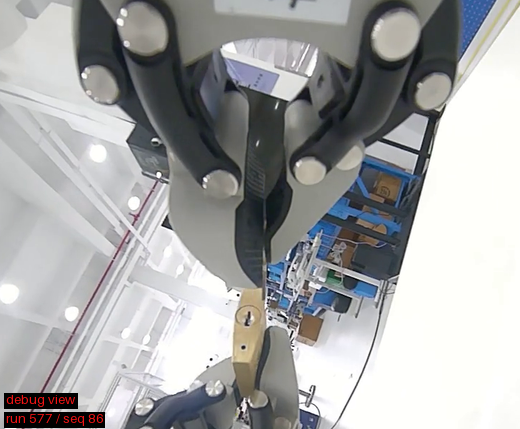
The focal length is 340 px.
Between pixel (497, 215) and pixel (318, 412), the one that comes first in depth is pixel (497, 215).
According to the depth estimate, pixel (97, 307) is 6.02 metres from the camera.
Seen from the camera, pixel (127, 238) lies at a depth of 6.41 metres.
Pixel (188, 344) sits 6.57 metres from the camera.
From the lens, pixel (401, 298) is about 0.44 metres away.
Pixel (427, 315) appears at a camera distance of 0.35 metres.
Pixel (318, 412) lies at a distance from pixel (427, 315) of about 3.72 metres.
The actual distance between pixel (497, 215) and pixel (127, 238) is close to 6.71 metres.
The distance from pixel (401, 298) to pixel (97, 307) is 6.59 metres.
